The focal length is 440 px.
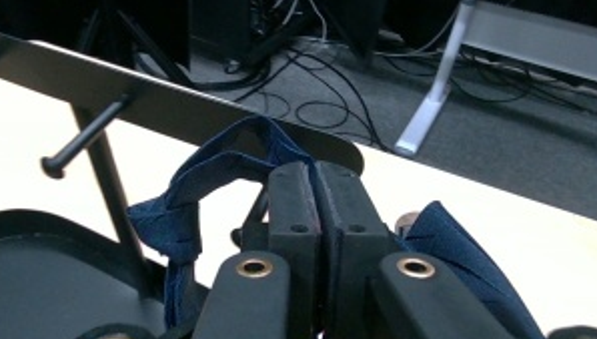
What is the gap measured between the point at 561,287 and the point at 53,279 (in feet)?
1.235

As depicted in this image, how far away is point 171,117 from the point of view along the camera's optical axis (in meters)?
0.161

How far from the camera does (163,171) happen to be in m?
0.396

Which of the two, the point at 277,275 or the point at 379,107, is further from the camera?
the point at 379,107

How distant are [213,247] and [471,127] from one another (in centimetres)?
140.2

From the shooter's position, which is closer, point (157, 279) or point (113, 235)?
point (157, 279)

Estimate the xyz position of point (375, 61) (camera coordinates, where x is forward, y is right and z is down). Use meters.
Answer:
(1.835, 0.315, -0.445)

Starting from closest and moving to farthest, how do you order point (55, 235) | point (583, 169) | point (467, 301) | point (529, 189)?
point (467, 301), point (55, 235), point (529, 189), point (583, 169)

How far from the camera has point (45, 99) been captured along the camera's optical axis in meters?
0.464

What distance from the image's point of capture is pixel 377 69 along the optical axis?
1794mm

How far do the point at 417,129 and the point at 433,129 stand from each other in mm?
92

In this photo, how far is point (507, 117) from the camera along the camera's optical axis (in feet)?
5.304

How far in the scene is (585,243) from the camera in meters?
0.367

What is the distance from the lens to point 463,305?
6.1cm

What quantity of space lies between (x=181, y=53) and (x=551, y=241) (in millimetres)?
1422

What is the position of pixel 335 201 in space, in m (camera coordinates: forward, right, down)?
(0.091, 0.008, 0.007)

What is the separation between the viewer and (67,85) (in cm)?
16.9

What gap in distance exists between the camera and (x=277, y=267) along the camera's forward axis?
2.81 inches

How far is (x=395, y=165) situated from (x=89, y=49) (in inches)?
49.82

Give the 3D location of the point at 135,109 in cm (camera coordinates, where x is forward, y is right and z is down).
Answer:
(16.4, -6.2, -2.3)

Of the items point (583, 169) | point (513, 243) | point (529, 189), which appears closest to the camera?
point (513, 243)

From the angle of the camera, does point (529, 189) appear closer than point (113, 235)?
No

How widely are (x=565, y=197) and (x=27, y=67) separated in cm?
147.8
